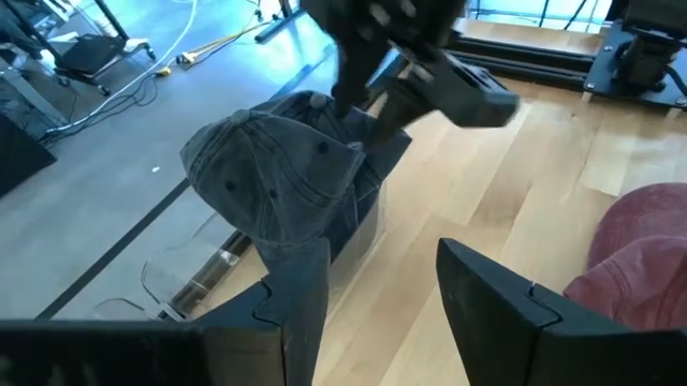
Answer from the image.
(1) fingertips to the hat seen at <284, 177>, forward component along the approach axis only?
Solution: approx. 0.205 m
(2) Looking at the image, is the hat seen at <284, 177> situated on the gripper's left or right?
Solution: left
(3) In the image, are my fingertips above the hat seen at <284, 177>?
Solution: no
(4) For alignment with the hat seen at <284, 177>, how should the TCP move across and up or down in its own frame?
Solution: left 0.067 m and down 0.036 m
